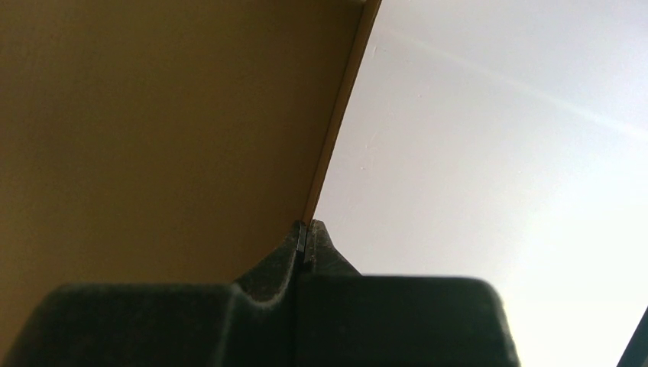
Operator: Judge whether the surface at (630, 267) lies more than 87cm away from the camera. Reply YES or NO.
Robot: NO
Operator: What distance is the surface at (568, 47) from the camera at? Report lengths in cm.
Robot: 56.0
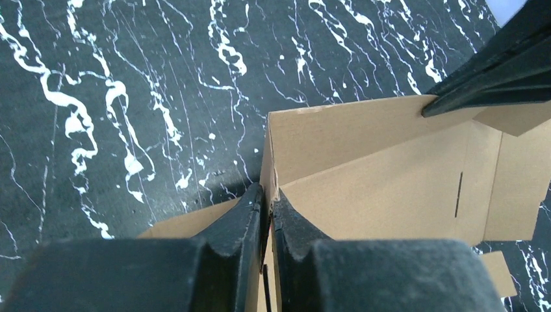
Operator: Judge whether the surface at (462, 42) lies more than 120cm away from the camera. Reply YES or NO.
Robot: NO
Operator: What distance is the surface at (184, 62) from the camera at? Report lengths in cm.
Robot: 30.0
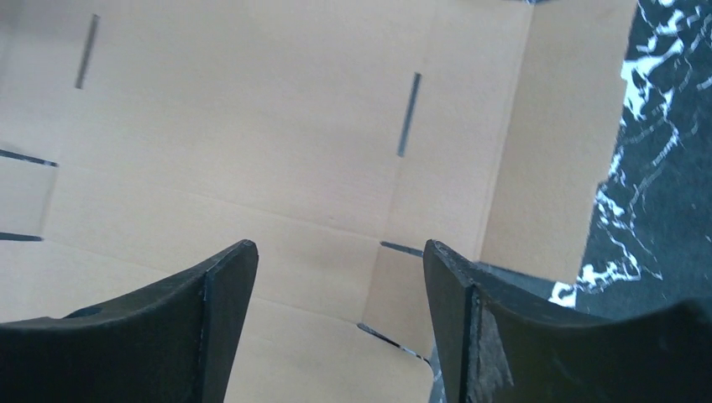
Operator: Judge whether the surface at (678, 284) lies more than 50cm away from the camera. Reply YES or NO.
Robot: NO
Operator: What distance is the surface at (271, 310) from the camera at? Report lengths in cm.
Robot: 25.6
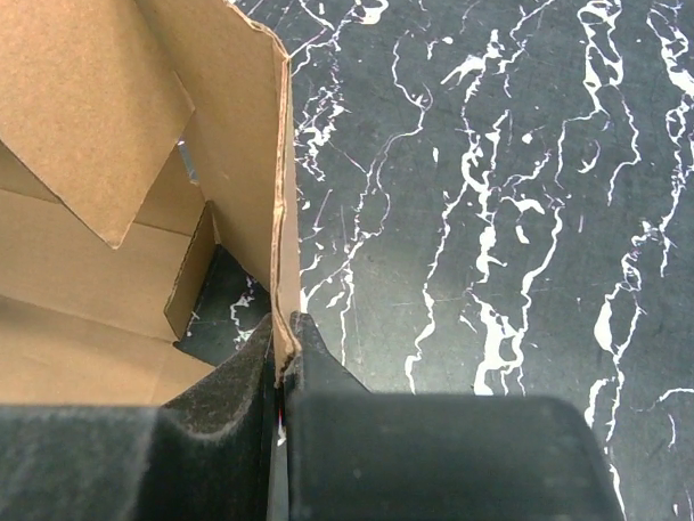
Operator: Judge whether the surface at (592, 286) lies more than 40cm away from the camera. Reply YES or NO.
Robot: NO
Operator: What distance is the surface at (664, 73) from the camera at? Report lengths in cm.
Robot: 34.2
